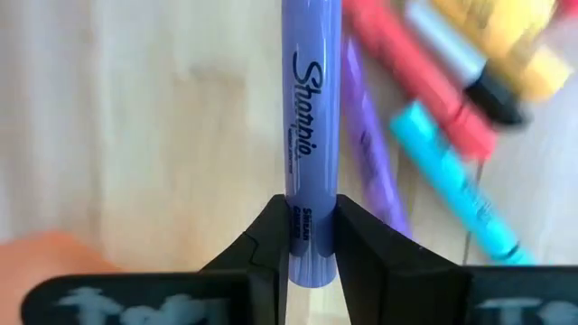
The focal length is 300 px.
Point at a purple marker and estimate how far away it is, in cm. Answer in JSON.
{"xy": [312, 16], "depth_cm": 7.7}
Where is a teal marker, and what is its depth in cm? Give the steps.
Position in the image: (420, 136)
Opposite edges: (446, 203), (474, 182)
Size in pixels = sqrt((474 - 446)^2 + (203 - 182)^2) = 35 px
Physical size ≈ 1.8 cm
Distance from the camera = focal length * physical size / size in pixels = 300 * 1.8 / 35 = 15.4 cm
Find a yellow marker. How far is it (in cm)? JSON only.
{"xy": [502, 23], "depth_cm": 13.7}
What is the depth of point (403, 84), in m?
0.150
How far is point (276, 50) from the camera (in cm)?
16.0
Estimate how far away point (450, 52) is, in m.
0.143
